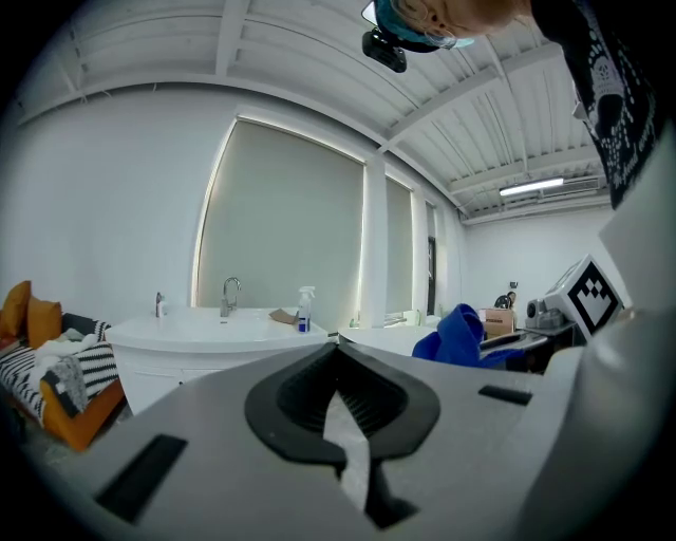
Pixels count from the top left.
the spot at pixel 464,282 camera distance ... 307 cm
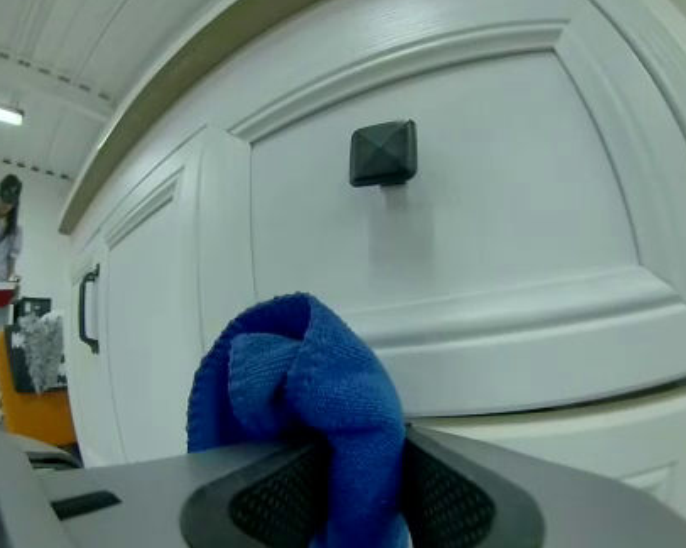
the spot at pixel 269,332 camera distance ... 10 cm
